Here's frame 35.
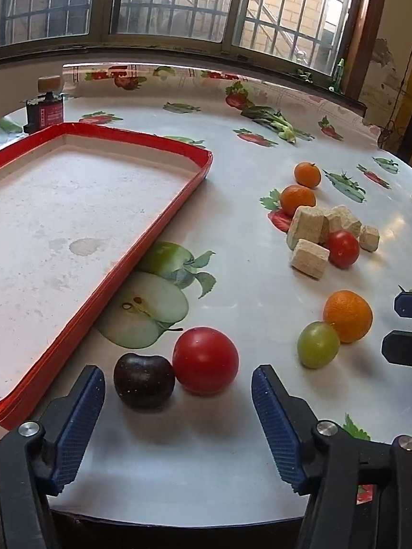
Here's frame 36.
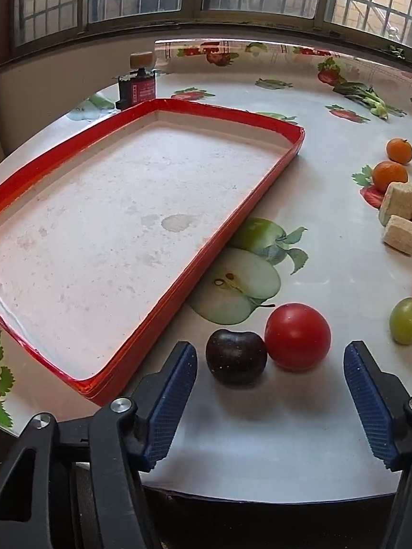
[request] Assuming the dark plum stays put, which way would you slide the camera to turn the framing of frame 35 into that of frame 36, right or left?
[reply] Left.
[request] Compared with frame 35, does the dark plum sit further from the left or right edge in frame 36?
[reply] Left.
